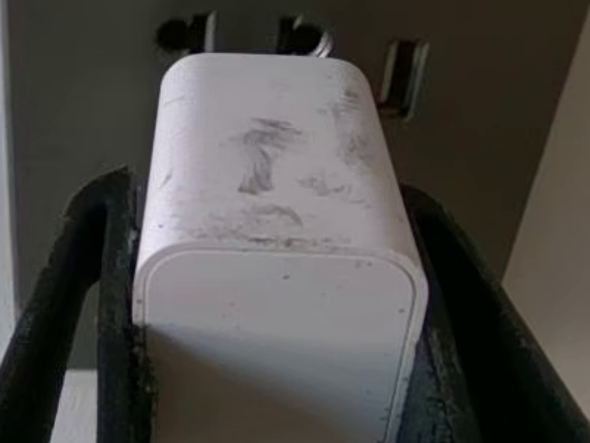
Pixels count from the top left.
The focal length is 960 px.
From the viewpoint of this photo, point <536, 37> is 153 mm away.
The estimated depth of the small white cube-shaped adapter at pixel <278, 352> from the camera is 101 mm.
In the real scene, point <149, 331> and the small white cube-shaped adapter at pixel <278, 352> are separated by 14 mm, point to point.
